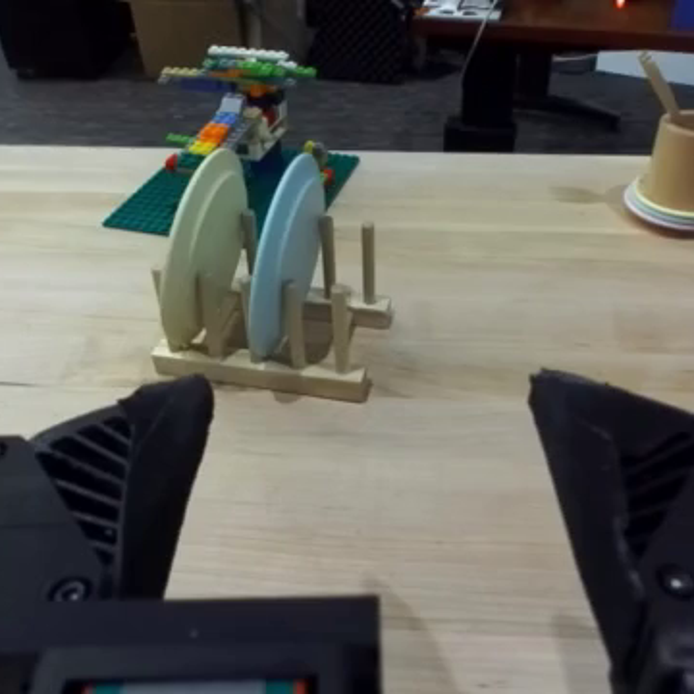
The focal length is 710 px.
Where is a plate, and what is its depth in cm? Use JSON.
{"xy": [288, 253], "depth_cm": 35.6}
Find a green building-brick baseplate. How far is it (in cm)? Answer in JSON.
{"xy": [147, 213], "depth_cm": 55.8}
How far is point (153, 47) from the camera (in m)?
3.055
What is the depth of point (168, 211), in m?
0.559
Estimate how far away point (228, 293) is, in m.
0.442
